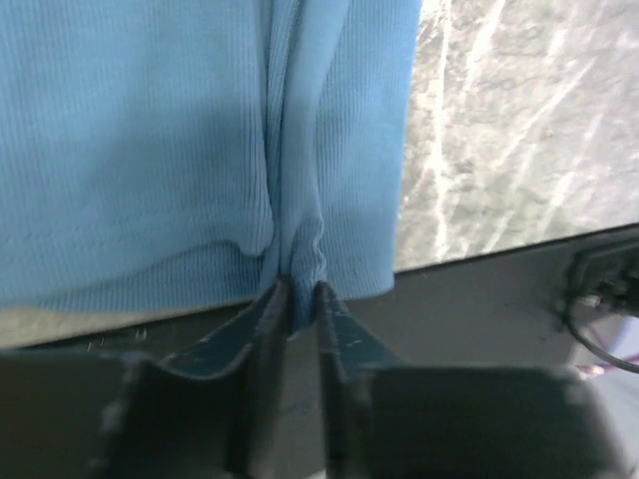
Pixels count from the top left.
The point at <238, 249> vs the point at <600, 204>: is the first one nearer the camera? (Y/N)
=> Y.
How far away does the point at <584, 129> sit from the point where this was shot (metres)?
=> About 0.251 meters.
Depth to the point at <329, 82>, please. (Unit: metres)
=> About 0.146 meters.
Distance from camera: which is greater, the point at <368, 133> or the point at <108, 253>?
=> The point at <368, 133>.
